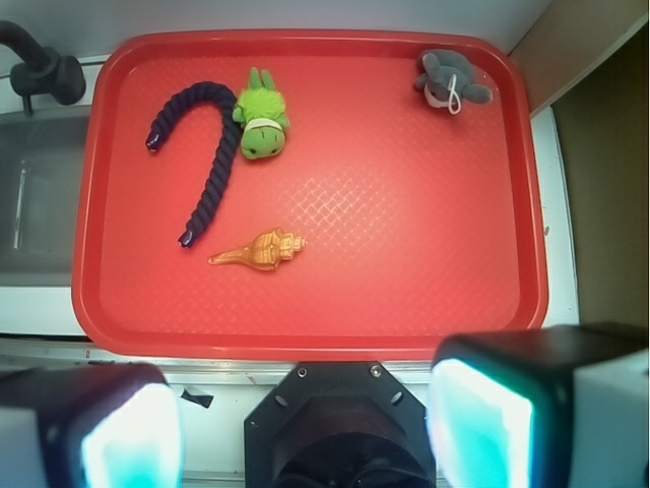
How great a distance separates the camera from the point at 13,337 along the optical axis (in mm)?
292

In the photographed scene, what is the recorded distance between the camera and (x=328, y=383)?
0.27 m

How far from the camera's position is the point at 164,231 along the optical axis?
0.984ft

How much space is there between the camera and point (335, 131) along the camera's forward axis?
306mm

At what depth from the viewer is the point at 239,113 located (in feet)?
0.93

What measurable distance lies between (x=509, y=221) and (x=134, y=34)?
400mm

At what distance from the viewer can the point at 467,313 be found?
0.942 ft

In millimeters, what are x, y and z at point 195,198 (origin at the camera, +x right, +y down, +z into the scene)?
(-103, -46, 302)

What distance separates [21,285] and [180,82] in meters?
0.25

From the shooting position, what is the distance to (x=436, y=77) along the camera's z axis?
0.904 ft

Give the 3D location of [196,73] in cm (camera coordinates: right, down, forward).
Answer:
(-10.9, -17.0, 31.8)

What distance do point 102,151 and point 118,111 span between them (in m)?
0.05

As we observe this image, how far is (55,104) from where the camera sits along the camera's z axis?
0.32m

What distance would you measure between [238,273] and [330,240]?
8.6 centimetres

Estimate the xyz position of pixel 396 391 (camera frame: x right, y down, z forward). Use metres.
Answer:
(0.071, 0.116, 0.268)

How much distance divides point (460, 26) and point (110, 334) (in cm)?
42.6

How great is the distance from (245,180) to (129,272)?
0.438 feet

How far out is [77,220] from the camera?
29.2cm
